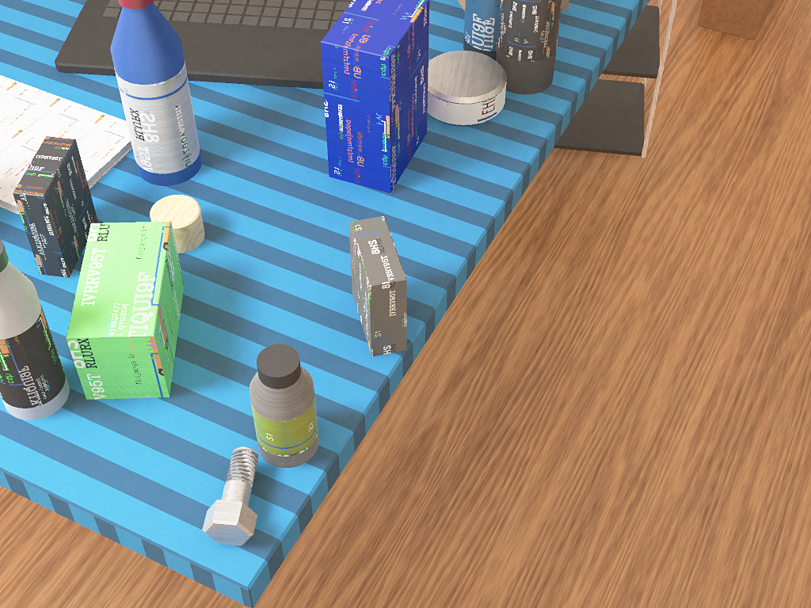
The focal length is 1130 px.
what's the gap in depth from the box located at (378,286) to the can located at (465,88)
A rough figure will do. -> The can located at (465,88) is 243 millimetres farther back.
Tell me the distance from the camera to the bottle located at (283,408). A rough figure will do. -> Depth: 791 millimetres.
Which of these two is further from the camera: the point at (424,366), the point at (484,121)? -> The point at (424,366) is the farther one.
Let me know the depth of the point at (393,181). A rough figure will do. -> Roughly 1044 millimetres.
